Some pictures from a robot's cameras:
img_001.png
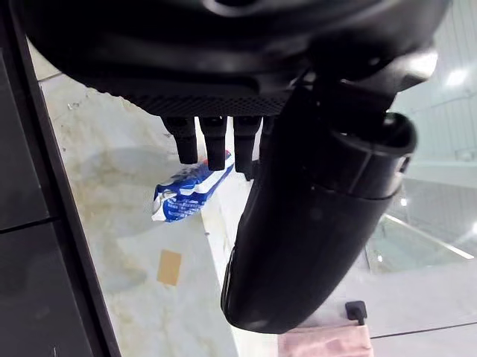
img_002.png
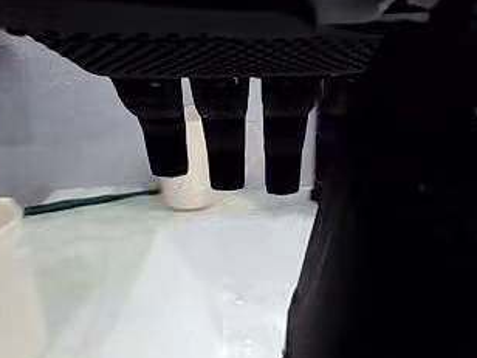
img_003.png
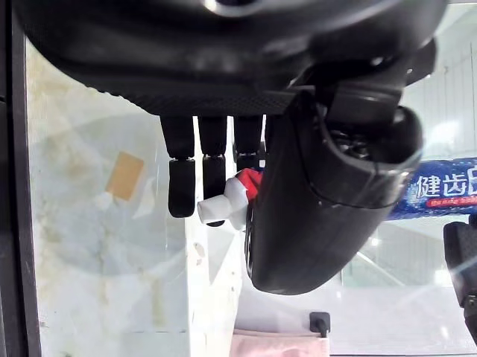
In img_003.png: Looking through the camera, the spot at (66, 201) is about 20.2 centimetres away.
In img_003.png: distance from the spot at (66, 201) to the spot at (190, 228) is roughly 11.2 centimetres
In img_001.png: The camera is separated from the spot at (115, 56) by 4.5 centimetres.
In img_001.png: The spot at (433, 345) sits 68.8 centimetres from the camera.
